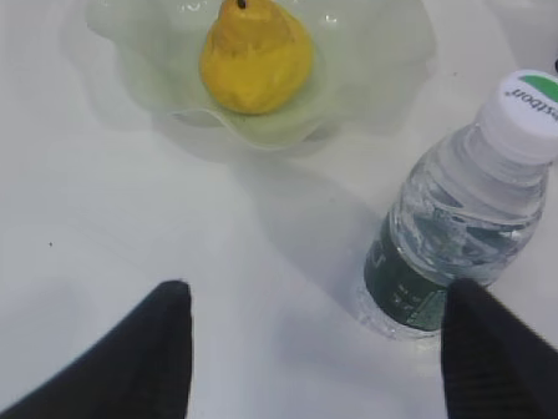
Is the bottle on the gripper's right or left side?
right

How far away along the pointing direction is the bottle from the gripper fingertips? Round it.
12 cm

